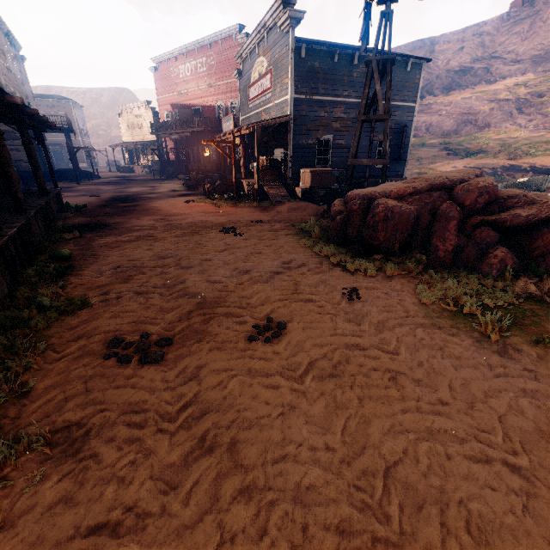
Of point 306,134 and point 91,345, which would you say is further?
point 306,134

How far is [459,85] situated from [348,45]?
58.4 metres

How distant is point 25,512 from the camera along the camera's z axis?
2.04 meters

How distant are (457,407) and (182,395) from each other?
2927 mm

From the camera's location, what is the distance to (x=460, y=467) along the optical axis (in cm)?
232

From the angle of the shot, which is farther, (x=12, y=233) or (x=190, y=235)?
(x=190, y=235)

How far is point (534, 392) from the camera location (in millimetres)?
3072

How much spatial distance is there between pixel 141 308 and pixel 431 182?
271 inches

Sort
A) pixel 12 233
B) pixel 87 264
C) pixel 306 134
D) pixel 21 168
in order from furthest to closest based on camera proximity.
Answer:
pixel 21 168
pixel 306 134
pixel 87 264
pixel 12 233

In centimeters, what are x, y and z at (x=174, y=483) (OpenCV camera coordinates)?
(-81, 169, 223)

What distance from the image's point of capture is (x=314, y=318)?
443 centimetres

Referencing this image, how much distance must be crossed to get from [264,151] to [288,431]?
1833cm

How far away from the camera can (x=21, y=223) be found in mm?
6355

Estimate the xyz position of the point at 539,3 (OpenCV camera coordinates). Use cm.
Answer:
(5057, -5205, 5262)

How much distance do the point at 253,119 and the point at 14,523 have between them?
21074 mm

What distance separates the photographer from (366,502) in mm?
2086

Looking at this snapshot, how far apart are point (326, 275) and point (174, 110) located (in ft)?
120

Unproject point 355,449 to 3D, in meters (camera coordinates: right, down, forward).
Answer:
(0.73, 1.58, 2.48)

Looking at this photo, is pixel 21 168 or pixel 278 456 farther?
pixel 21 168

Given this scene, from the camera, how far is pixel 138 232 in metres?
9.38

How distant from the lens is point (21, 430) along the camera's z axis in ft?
8.67

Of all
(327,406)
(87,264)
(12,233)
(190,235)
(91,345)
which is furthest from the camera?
(190,235)

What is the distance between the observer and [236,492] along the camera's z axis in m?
2.16
